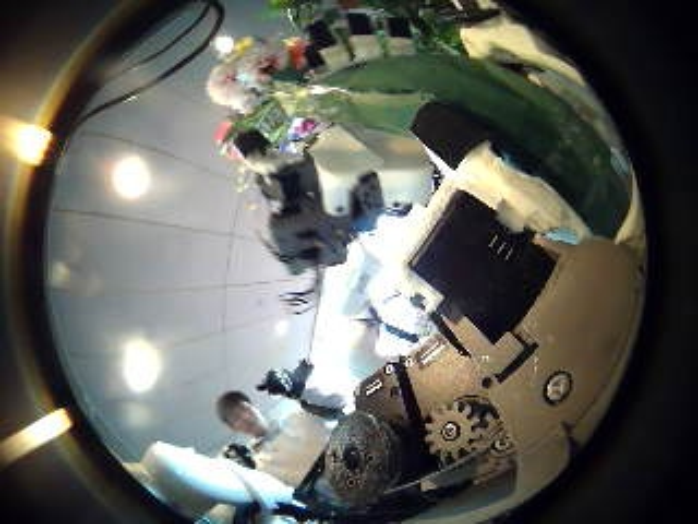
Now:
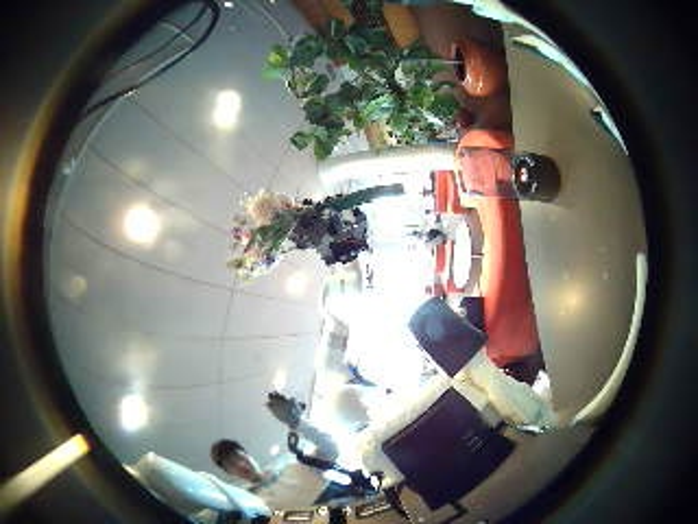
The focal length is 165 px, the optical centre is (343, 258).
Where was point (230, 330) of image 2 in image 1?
[231, 277]
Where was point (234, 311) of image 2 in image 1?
[234, 256]
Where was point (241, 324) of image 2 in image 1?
[241, 269]
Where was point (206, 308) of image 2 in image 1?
[205, 256]
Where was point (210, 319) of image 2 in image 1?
[210, 267]
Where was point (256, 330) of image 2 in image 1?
[257, 275]
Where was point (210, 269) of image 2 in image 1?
[207, 215]
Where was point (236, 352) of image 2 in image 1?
[238, 298]
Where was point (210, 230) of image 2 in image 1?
[205, 173]
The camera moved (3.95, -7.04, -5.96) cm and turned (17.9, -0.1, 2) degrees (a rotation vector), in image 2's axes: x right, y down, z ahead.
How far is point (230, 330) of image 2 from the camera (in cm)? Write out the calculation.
Match in image 1: (231, 277)
Lens distortion: too large to triangulate
Depth ~ 159.3 cm
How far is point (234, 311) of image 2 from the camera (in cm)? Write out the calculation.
Match in image 1: (234, 256)
Lens distortion: too large to triangulate
Depth ~ 167.5 cm
